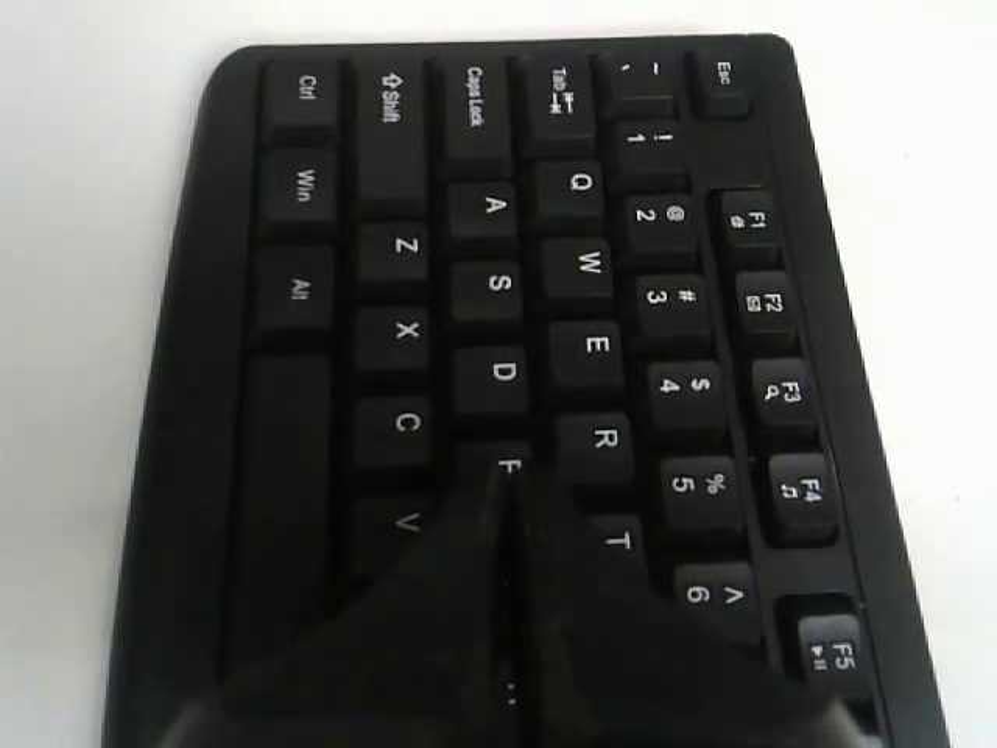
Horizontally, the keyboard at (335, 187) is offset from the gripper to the left.
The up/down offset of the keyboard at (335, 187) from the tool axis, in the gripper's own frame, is 0.047 metres up.
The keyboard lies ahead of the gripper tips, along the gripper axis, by 0.064 metres.
